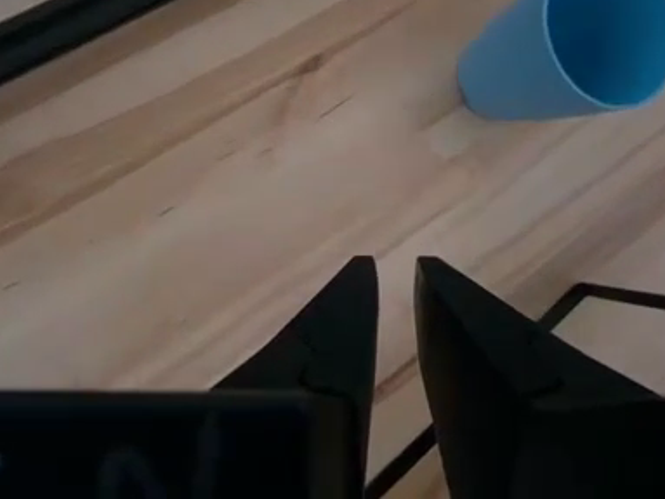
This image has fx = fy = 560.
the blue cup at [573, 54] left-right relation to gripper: right
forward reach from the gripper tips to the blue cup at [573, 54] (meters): 0.229
